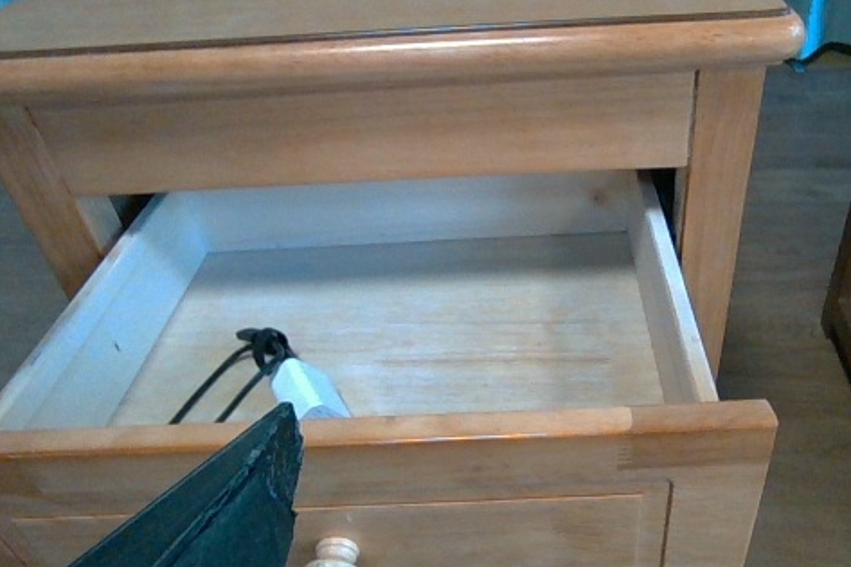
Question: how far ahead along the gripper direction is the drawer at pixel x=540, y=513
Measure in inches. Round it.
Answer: 5 inches.

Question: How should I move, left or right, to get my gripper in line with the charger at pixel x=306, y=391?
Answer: Left, that's it.

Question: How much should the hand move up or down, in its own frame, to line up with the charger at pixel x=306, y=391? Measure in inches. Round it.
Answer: You'd move 8 inches down.

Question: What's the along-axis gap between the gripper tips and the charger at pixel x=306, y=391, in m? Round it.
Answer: About 0.23 metres along the axis.

